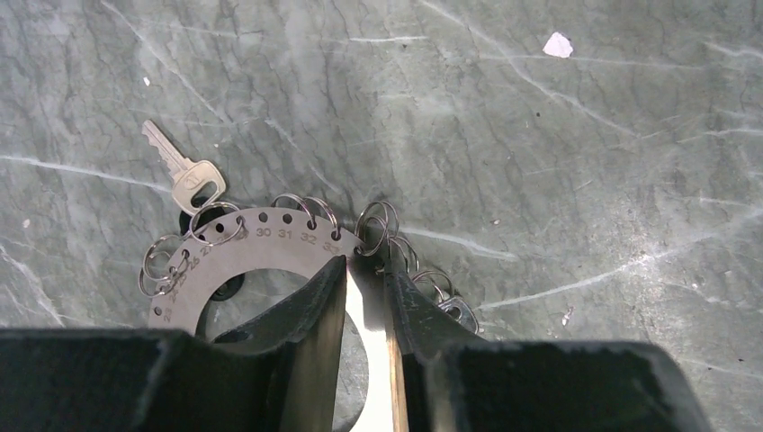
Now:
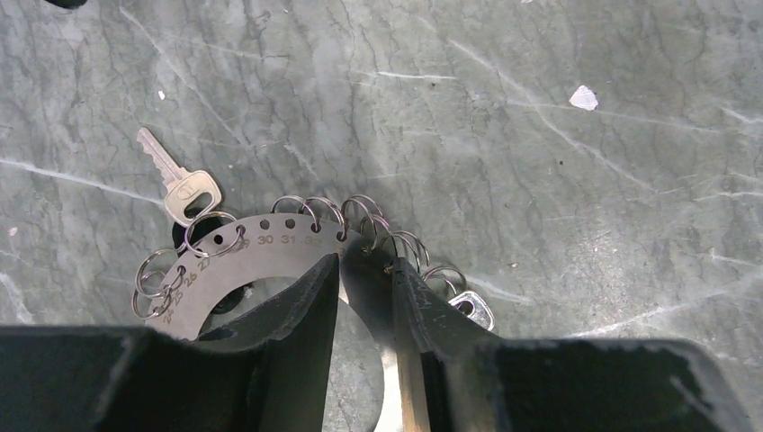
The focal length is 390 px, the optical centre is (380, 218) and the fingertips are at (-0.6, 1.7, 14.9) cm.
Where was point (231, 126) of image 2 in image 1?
[214, 106]
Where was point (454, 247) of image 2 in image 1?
[436, 208]
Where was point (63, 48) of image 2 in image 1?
[52, 43]
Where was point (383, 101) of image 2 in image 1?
[357, 67]
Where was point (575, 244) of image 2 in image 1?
[556, 196]
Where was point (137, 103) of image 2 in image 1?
[125, 92]
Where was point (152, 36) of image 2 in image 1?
[132, 24]
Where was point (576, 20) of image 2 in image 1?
out of view
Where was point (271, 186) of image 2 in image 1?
[255, 161]
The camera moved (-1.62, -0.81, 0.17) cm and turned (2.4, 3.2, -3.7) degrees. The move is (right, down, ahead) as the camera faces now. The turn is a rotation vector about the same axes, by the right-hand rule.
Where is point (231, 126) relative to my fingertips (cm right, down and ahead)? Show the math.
Match in image 1: (214, 106)
Lens distortion: small
Corrected for the turn = (214, 106) rotated by (-2.4, -3.2, 3.7) degrees = (197, 110)
Shift in x = 197 - 231 = -34 px
Pixels from centre = 197 - 380 = -183 px
Depth = (focal length * move right - pixels from centre * move ahead) / shift = (390 * (-1.62) - (-183) * 0.17) / (-34) = (-631.8 - (-31.11)) / (-34) = -600.69 / (-34) = 17.7 cm
Right of the camera = (x - centre x) * depth / focal length = (231 - 380) * 17.7 / 390 = -6.8 cm
Down from the camera = (y - centre y) * depth / focal length = (126 - 218) * 17.7 / 390 = -4.2 cm
Offset = (right, down, depth) - fingertips = (-6.8, -4.2, 17.7) - (-0.6, 1.7, 14.9) = (-6.2, -5.9, 2.8) cm
Would closing now pinch that exact spot? no
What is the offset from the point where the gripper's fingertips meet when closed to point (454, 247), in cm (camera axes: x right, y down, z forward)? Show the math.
Match in image 1: (436, 208)
Lens distortion: small
Corrected for the turn = (436, 208) rotated by (-2.4, -3.2, 3.7) degrees = (414, 227)
Shift in x = 414 - 454 = -40 px
Pixels from centre = 414 - 380 = 34 px
Depth = (focal length * move right - pixels from centre * move ahead) / shift = (390 * (-1.62) - 34 * 0.17) / (-40) = (-631.8 - 5.78) / (-40) = -637.58 / (-40) = 15.9 cm
Right of the camera = (x - centre x) * depth / focal length = (454 - 380) * 15.9 / 390 = 3.0 cm
Down from the camera = (y - centre y) * depth / focal length = (247 - 218) * 15.9 / 390 = 1.2 cm
Offset = (right, down, depth) - fingertips = (3.0, 1.2, 15.9) - (-0.6, 1.7, 14.9) = (3.6, -0.5, 1.0) cm
Would closing now pinch that exact spot? maybe
